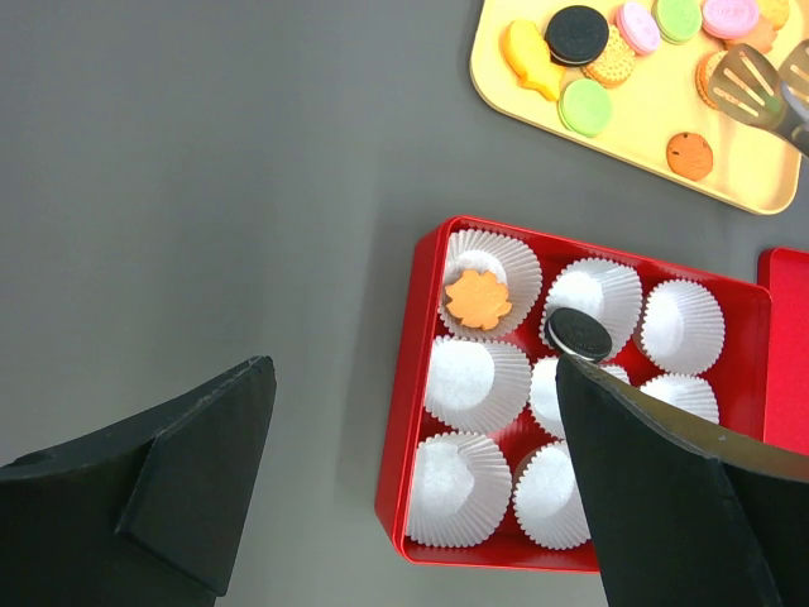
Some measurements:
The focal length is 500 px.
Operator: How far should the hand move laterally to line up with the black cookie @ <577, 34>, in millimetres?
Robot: right by 120
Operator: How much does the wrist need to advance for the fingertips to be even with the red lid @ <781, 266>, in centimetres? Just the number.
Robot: 21.8
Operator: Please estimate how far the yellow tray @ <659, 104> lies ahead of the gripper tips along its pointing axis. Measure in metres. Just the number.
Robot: 0.304
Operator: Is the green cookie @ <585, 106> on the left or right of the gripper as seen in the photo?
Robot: right
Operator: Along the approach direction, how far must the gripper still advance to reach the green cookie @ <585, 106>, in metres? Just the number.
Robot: 0.276
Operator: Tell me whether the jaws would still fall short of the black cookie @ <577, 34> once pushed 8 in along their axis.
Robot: yes
